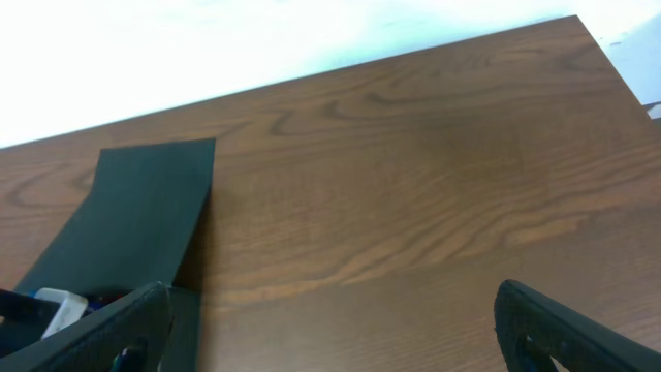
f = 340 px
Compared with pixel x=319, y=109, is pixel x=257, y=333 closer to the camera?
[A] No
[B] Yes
[B]
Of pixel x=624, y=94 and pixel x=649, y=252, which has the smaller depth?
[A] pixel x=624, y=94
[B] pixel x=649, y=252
[B]
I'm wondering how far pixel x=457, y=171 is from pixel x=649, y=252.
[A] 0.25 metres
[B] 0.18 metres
[A]
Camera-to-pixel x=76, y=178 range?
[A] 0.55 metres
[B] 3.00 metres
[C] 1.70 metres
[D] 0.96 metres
[A]
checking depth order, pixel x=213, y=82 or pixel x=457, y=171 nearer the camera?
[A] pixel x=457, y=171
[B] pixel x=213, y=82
[A]
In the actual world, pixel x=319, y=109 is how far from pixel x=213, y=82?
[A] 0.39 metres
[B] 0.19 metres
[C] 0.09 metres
[B]
